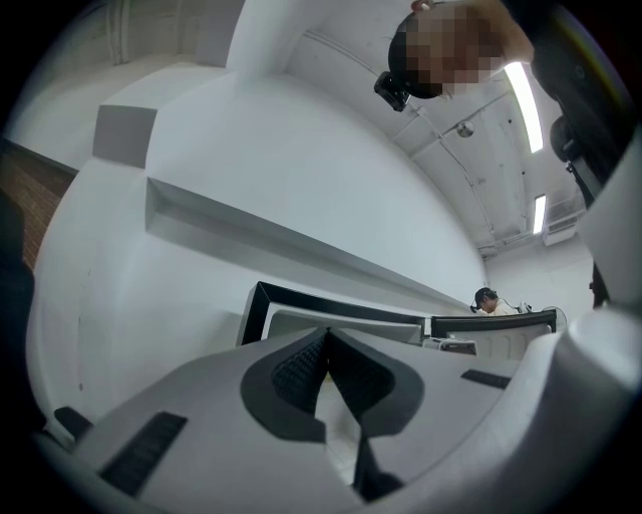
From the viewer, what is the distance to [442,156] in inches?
55.57

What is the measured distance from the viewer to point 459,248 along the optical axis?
1685mm

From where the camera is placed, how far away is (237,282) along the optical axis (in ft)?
1.787

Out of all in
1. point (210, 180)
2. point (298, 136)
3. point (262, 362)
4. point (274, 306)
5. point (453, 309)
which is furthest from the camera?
point (453, 309)

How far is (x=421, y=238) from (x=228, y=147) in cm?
135.8

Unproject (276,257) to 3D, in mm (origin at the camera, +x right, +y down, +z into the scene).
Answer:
(-205, 8, 647)

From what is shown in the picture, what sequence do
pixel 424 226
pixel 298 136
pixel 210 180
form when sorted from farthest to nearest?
1. pixel 424 226
2. pixel 298 136
3. pixel 210 180

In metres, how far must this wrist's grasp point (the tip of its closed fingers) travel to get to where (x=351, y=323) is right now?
0.170

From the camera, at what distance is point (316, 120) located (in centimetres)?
83.4

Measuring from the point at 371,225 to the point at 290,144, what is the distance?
60.3 cm

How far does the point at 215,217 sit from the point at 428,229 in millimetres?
1556

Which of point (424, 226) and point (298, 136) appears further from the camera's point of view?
point (424, 226)

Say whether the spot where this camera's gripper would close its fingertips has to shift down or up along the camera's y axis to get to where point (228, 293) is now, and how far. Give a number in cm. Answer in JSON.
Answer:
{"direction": "down", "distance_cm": 9.2}

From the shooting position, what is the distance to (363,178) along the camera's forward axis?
0.882 metres

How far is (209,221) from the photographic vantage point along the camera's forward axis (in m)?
0.538

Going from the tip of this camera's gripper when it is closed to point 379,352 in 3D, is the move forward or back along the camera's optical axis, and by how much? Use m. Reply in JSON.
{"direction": "back", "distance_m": 0.041}

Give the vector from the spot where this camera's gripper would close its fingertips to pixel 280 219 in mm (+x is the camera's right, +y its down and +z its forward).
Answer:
(-165, -188, 428)

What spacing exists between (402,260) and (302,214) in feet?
2.153

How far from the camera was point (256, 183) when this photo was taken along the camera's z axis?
1.711 ft

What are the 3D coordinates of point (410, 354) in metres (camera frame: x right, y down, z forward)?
(0.045, 0.051, 0.064)

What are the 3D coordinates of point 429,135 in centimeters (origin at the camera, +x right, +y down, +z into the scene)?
(123.4, -139.9, 125.3)

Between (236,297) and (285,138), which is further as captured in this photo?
(285,138)

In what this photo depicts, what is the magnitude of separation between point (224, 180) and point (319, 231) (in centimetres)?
41.5

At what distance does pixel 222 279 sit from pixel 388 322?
1.896 feet

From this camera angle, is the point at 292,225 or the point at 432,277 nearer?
the point at 292,225

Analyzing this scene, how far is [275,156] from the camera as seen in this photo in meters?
0.595

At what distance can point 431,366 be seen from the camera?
51 mm
